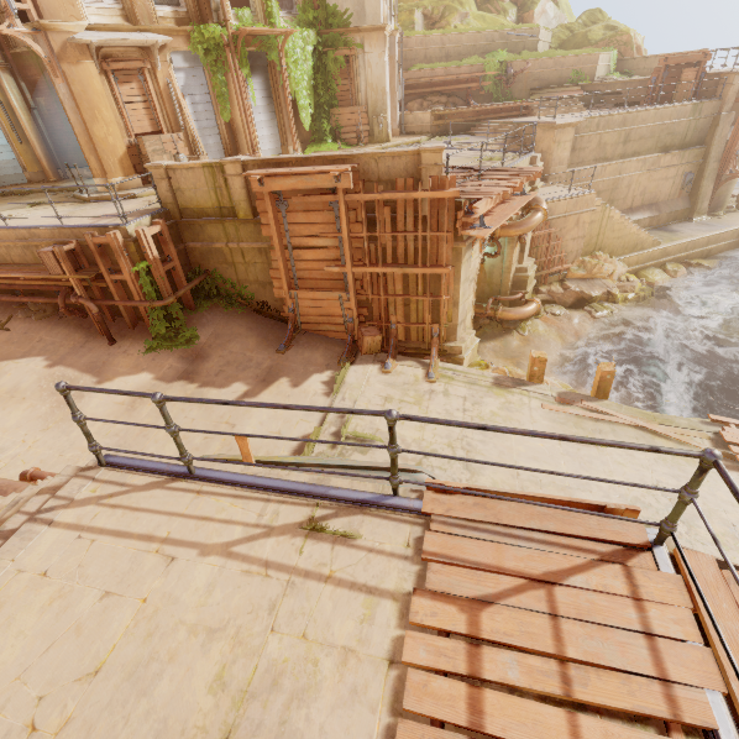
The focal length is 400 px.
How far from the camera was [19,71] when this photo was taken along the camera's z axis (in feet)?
51.6

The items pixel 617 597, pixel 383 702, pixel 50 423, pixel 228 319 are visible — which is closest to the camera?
pixel 383 702

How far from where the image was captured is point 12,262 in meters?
11.6

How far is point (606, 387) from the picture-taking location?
10970 millimetres

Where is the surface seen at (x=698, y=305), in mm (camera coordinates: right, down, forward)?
(15417, -2974, 18691)

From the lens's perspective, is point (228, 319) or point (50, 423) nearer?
point (50, 423)

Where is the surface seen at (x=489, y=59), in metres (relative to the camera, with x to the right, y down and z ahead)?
(6.98, -17.97, 23.31)

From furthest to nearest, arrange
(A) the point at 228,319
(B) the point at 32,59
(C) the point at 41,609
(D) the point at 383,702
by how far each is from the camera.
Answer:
(B) the point at 32,59 > (A) the point at 228,319 > (C) the point at 41,609 > (D) the point at 383,702

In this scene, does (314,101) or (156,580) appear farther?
(314,101)

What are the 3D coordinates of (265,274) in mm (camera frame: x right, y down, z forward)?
(-3212, -2894, 12150)

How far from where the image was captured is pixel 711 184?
22794 millimetres

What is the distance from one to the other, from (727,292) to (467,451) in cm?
1964

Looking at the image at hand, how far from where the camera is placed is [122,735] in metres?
2.26

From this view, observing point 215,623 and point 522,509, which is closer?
point 215,623

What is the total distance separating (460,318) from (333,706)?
34.2 feet

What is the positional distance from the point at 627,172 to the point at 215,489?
25230 mm

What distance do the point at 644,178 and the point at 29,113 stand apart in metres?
29.0

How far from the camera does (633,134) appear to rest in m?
19.9

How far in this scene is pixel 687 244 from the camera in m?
21.1

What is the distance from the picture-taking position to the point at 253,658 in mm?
2541

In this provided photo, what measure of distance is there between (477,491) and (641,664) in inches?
57.3

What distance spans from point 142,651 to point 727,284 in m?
29.2

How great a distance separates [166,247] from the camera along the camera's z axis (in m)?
11.1
